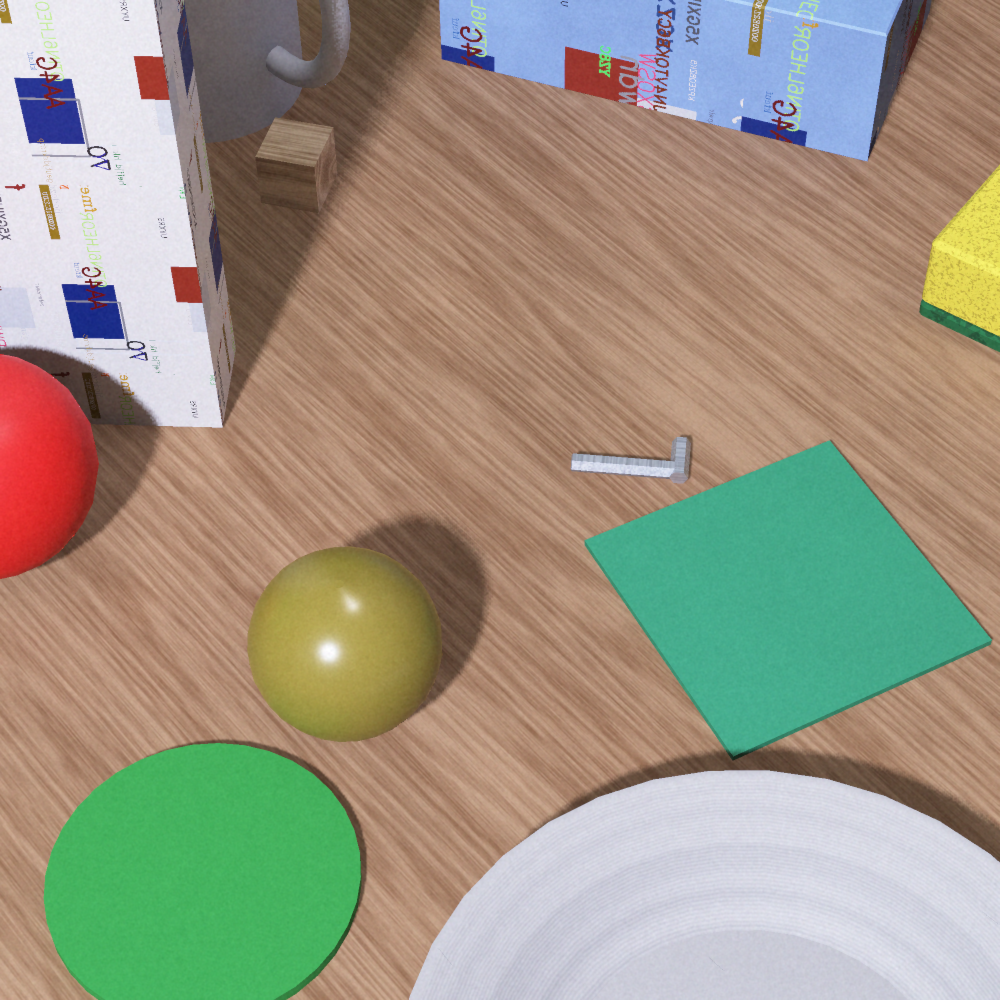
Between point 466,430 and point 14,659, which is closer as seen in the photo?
point 14,659

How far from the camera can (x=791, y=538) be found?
2.276ft

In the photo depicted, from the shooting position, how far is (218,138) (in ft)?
2.694

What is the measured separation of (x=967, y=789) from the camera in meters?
0.636

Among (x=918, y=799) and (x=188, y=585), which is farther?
(x=188, y=585)

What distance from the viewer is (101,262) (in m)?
0.672

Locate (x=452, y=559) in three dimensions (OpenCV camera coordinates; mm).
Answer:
(-15, 19, 693)

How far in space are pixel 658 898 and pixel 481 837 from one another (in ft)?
0.184

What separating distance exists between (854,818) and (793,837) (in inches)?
0.70

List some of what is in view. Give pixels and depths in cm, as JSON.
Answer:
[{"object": "ball", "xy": [344, 644], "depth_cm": 60.9}, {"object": "coaster", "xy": [203, 878], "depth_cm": 61.5}]

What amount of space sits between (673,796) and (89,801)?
169mm

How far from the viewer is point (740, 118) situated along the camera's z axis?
2.683ft

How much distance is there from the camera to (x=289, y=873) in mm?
616

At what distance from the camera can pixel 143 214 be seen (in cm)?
65.6

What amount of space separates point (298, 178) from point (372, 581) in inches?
8.71

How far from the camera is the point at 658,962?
59.7 centimetres

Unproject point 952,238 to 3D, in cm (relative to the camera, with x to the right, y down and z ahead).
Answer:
(15.2, -8.8, 73.4)

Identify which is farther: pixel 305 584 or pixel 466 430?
pixel 466 430
